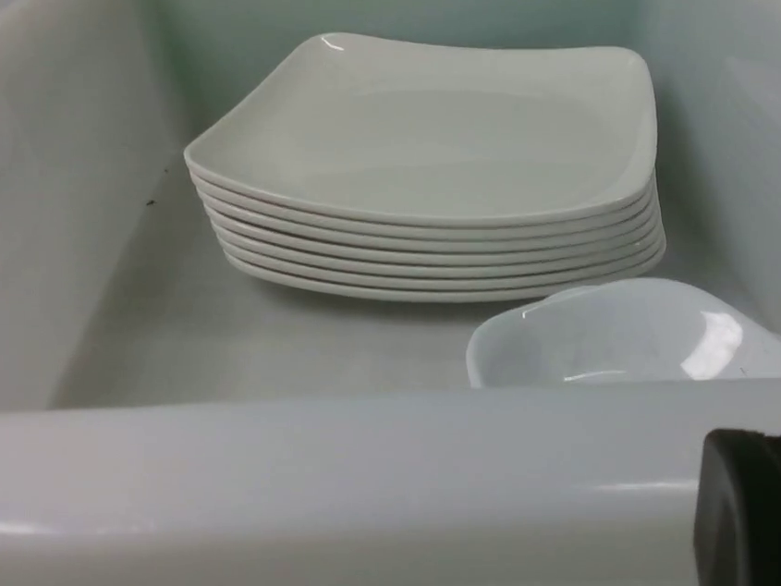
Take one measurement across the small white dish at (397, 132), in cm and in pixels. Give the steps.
Physical size: about 24.0 cm
Opposite edges: (219, 121), (655, 143)
Size in the image = sqrt((655 - 219)^2 + (143 - 121)^2) = 437 px
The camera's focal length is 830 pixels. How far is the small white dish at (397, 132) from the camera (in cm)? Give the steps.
Distance from the camera = focal length * physical size / size in the image = 830 * 24.0 / 437 = 45.6 cm
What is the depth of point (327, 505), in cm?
13.6
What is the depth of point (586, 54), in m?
0.550
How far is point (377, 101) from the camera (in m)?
0.523
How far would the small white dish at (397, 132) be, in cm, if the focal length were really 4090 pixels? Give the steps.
Distance from the camera = focal length * physical size / size in the image = 4090 * 24.0 / 437 = 224.6 cm
